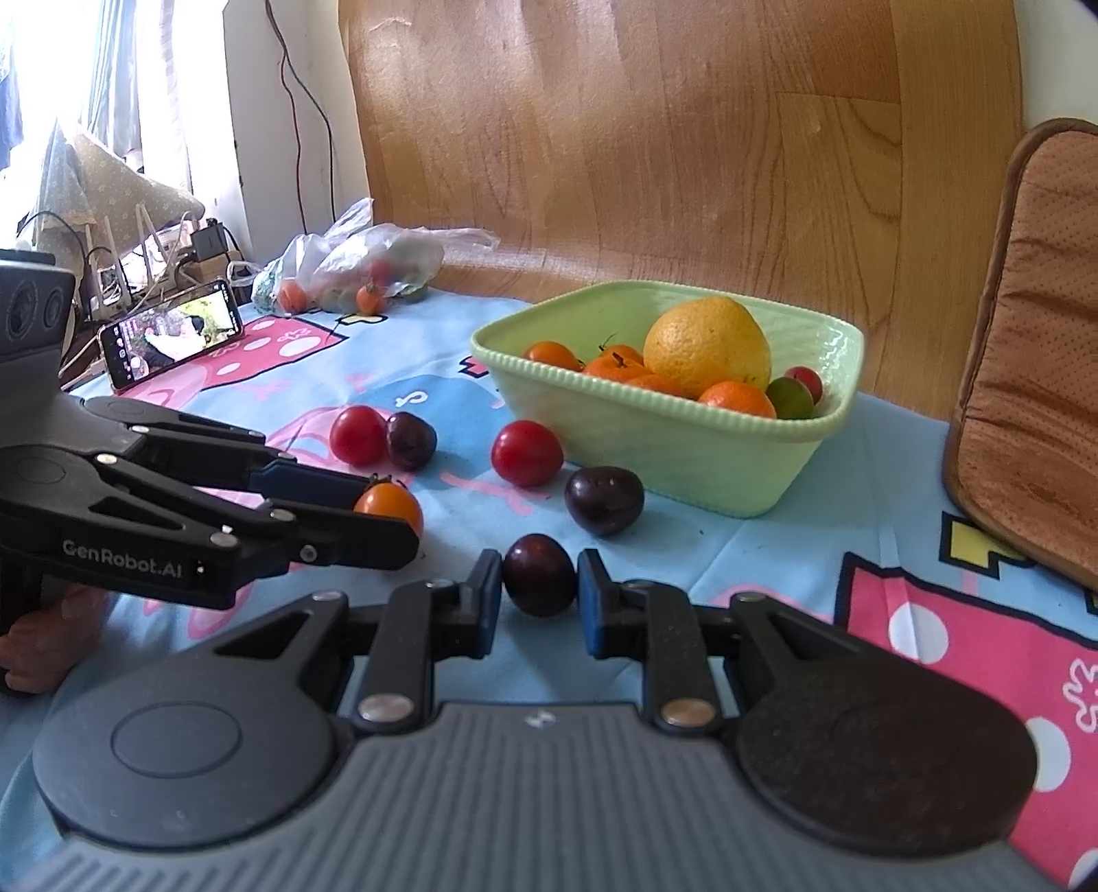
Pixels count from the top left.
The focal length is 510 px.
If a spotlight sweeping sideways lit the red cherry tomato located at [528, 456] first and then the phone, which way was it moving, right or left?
Left
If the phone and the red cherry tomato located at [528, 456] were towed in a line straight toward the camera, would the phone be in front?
No
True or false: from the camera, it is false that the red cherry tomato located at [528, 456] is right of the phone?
False
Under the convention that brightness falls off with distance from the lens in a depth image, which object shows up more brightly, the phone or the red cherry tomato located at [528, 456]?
The red cherry tomato
